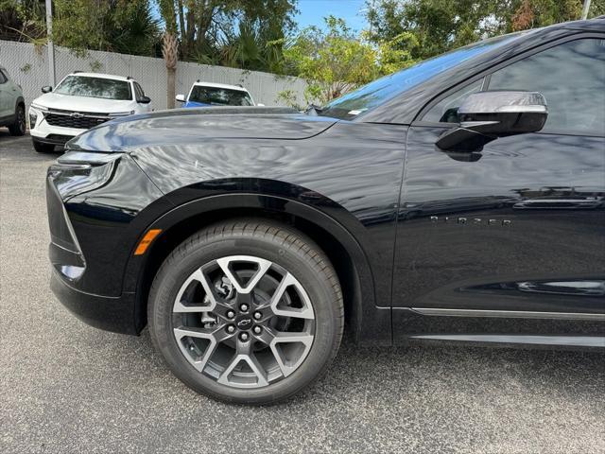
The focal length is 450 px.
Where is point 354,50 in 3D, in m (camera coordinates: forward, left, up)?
(9.30, -1.07, 3.61)

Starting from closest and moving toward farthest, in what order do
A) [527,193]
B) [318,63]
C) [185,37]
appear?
1. [527,193]
2. [318,63]
3. [185,37]

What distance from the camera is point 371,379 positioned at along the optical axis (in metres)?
2.37

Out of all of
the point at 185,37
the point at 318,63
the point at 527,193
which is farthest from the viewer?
the point at 185,37

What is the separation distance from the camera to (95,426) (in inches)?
76.4

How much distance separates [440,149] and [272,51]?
16.1 metres

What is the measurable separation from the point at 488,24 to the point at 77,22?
15.0 metres

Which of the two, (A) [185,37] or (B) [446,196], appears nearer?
(B) [446,196]

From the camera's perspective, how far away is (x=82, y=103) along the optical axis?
8.30 metres

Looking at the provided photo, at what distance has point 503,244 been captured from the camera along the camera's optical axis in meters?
1.85

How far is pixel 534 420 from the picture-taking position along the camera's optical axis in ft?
6.97

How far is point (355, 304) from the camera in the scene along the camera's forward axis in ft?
6.61

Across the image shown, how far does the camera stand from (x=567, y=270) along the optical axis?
191cm

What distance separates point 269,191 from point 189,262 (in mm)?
457

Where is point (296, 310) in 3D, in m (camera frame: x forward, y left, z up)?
(1.97, 0.03, -0.36)

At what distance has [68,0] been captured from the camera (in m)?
11.3

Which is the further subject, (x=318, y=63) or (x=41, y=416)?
(x=318, y=63)

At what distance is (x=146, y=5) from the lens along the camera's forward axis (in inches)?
538

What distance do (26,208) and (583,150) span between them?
5.41m

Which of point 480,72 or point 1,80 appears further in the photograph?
point 1,80

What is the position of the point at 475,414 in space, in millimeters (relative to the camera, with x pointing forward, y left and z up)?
(2143, -813, -885)

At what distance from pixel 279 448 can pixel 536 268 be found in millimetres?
1306

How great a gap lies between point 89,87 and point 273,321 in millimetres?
8880
